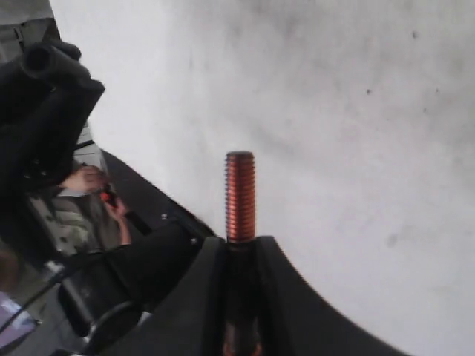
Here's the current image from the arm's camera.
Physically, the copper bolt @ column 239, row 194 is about 0.027m in length.
